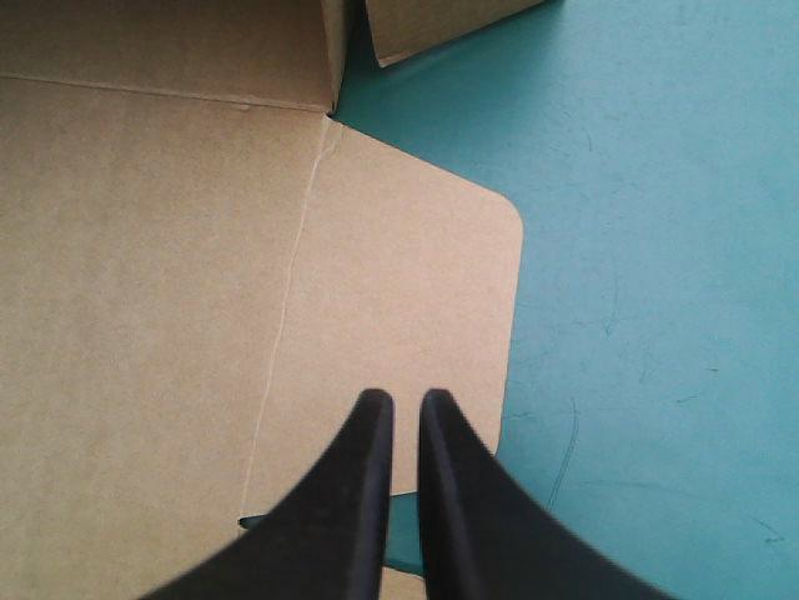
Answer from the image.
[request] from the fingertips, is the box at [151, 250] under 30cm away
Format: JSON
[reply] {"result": true}
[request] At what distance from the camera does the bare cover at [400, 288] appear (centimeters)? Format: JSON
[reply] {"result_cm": 27.0}
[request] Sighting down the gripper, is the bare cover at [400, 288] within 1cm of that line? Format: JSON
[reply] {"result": false}
